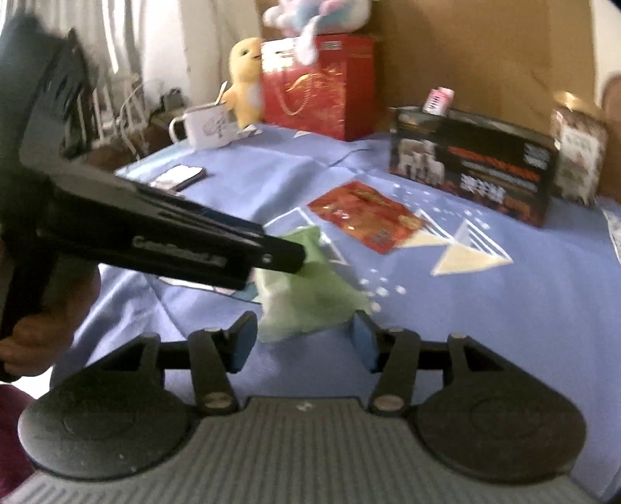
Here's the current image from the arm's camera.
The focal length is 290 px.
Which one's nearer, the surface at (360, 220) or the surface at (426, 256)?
the surface at (426, 256)
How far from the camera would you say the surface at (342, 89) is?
42.6 centimetres
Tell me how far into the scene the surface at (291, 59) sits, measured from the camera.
45.0 centimetres
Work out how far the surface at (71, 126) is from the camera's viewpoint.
56.4 centimetres
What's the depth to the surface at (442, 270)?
18.7 centimetres
